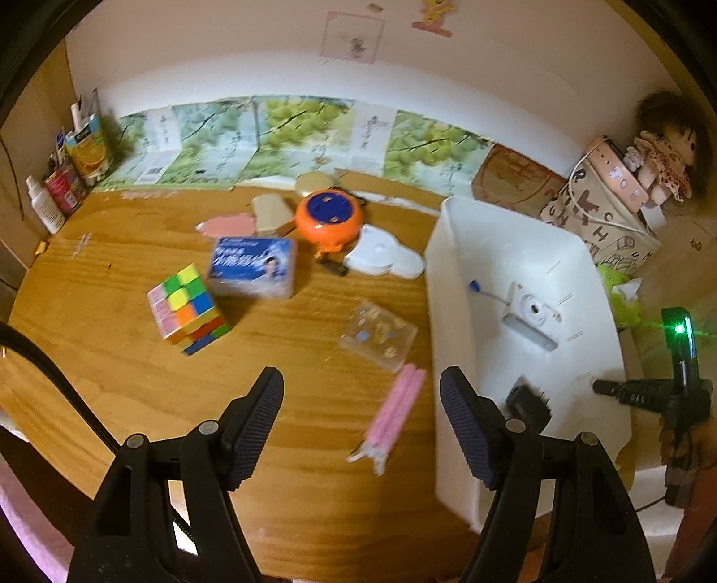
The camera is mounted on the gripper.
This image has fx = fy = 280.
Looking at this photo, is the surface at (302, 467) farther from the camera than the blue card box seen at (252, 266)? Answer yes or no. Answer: No.
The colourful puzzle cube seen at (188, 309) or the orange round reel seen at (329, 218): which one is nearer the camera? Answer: The colourful puzzle cube.
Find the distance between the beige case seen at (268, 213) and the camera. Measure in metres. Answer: Around 0.302 metres.
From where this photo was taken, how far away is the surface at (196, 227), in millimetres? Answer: Around 307 millimetres.
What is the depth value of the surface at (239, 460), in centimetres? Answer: Around 6.4 centimetres.
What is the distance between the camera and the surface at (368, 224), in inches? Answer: Around 12.6 inches.
